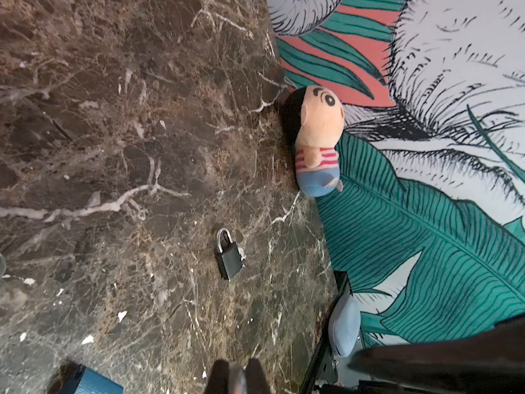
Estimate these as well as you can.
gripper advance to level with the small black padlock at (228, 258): 21.0 centimetres
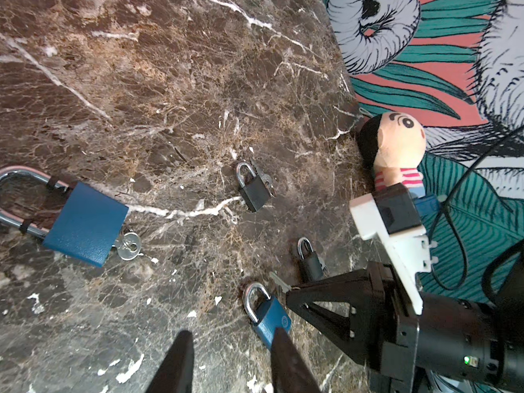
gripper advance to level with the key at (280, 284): 16.1 centimetres
